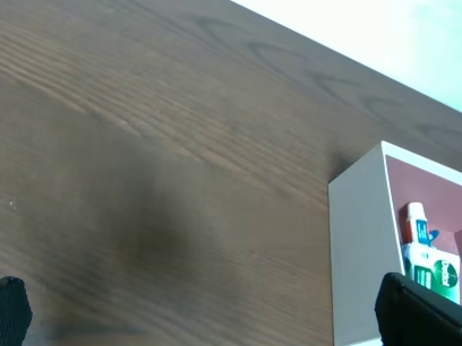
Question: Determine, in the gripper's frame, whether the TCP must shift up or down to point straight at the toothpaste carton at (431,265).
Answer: down

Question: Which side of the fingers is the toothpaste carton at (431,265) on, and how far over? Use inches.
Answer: right: 9.5 in

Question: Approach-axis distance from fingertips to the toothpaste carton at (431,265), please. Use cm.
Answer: about 21.8 cm

